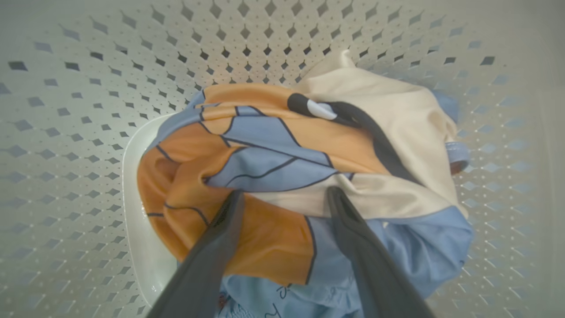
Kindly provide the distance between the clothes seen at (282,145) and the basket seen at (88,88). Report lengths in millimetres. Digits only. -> 103
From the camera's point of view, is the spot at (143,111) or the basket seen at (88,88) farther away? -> spot at (143,111)
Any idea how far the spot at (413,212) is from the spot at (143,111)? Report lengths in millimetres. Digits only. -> 164
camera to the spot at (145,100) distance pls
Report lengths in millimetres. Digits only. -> 134
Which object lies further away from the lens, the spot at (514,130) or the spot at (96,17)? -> spot at (514,130)
